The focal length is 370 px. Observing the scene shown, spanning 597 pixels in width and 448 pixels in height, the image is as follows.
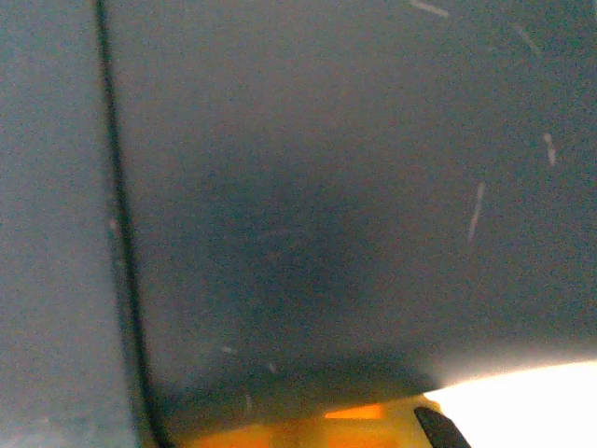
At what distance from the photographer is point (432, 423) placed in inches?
2.33
